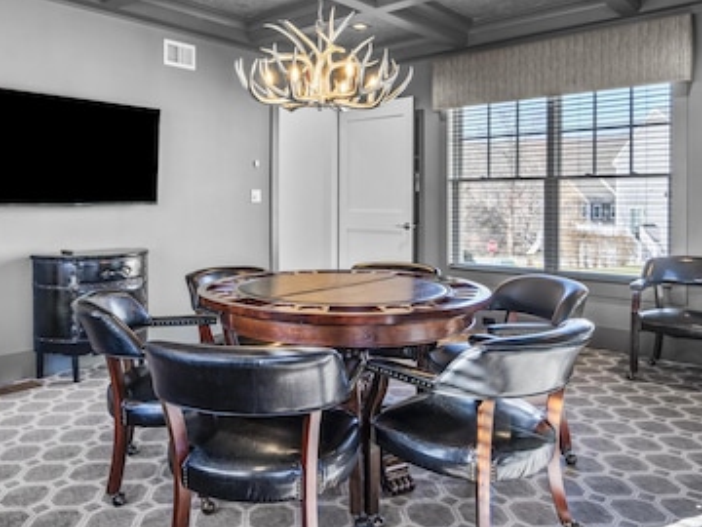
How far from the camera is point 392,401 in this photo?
400 centimetres

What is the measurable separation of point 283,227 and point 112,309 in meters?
3.68

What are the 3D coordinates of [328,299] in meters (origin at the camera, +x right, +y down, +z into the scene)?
(-0.11, 0.15, 2.71)

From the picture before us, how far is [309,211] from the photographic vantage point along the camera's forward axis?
21.6ft

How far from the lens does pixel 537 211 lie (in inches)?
224

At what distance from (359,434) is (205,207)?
150 inches

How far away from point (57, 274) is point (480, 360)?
128 inches

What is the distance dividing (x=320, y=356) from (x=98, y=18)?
161 inches

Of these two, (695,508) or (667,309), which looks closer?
(695,508)

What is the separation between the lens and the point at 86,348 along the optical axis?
418 cm

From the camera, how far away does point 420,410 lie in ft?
7.95

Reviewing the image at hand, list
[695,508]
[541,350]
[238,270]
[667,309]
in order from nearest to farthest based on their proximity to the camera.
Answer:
1. [541,350]
2. [695,508]
3. [238,270]
4. [667,309]

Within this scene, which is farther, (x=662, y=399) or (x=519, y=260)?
(x=519, y=260)

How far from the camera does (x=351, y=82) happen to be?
11.2 ft

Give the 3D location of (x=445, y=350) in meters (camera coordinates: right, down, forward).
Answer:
(0.52, 0.47, 3.45)

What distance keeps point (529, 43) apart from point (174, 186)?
3.46m

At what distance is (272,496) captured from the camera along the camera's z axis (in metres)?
1.92

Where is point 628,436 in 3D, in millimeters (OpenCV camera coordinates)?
(1516, 933, 3503)

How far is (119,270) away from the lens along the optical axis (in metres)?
4.35

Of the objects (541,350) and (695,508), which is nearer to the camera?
(541,350)

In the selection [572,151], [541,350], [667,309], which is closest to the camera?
[541,350]

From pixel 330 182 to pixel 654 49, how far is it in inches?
129

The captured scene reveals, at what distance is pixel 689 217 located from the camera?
4.91 meters
